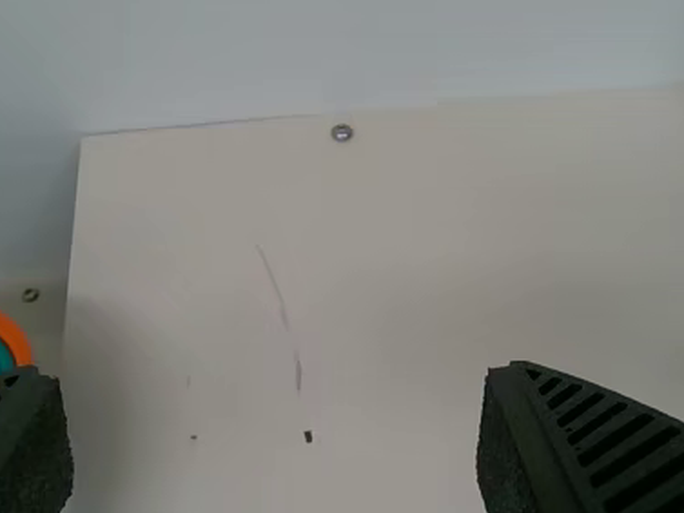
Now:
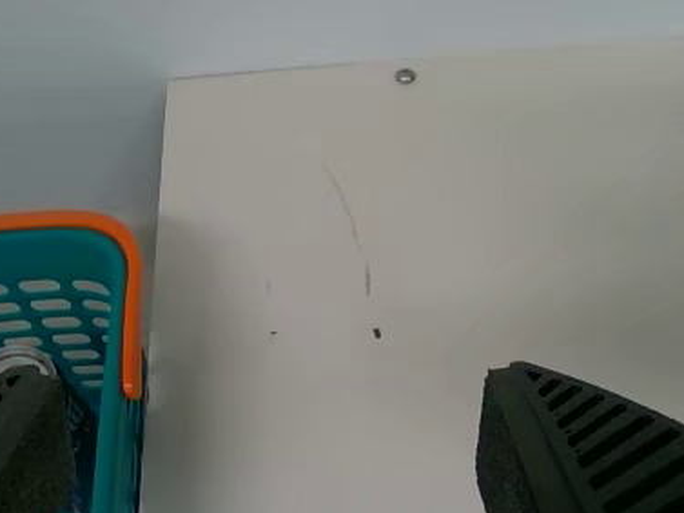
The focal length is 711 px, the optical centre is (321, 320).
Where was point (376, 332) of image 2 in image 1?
[307, 435]
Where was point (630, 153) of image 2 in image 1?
[583, 221]
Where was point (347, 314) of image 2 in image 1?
[276, 414]
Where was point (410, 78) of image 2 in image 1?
[348, 135]
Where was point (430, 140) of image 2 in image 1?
[369, 206]
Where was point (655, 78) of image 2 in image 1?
[609, 136]
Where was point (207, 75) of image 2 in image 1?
[126, 130]
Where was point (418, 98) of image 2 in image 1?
[356, 158]
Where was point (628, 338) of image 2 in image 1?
hidden
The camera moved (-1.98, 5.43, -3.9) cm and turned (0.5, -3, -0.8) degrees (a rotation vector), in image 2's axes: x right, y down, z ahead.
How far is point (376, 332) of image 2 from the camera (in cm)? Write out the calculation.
Match in image 1: (307, 435)
Lens distortion: small
Corrected for the turn = (307, 435) rotated by (-0.5, 3, 0.8) degrees = (343, 441)
Parallax in y = 441 - 332 = 109 px
Pixels from centre = 441 - 320 = 121 px
Depth = (focal length × move down - pixels from centre × move ahead) / parallax = (711 × 5.43 - 121 × (-3.9)) / 109 = (3860.73 - (-471.9)) / 109 = 4332.63 / 109 = 39.7 cm
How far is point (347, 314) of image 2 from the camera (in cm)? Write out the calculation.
Match in image 1: (276, 414)
Lens distortion: small
Corrected for the turn = (276, 414) rotated by (-0.5, 3, 0.8) degrees = (312, 420)
Parallax in y = 420 - 314 = 106 px
Pixels from centre = 420 - 320 = 100 px
Depth = (focal length × move down - pixels from centre × move ahead) / parallax = (711 × 5.43 - 100 × (-3.9)) / 106 = (3860.73 - (-390)) / 106 = 4250.73 / 106 = 40.1 cm
